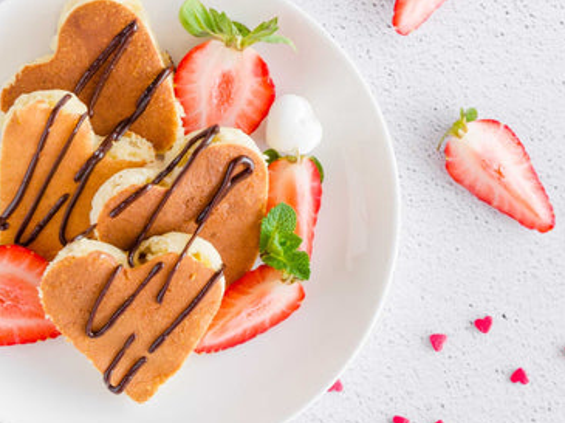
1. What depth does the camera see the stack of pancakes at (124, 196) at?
55.7 cm
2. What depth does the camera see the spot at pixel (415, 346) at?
62.4 cm
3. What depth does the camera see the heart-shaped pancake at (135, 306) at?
56.8 cm
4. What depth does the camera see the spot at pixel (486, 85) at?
61.6 cm
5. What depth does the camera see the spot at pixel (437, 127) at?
61.4 cm
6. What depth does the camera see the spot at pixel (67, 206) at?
57.1 cm
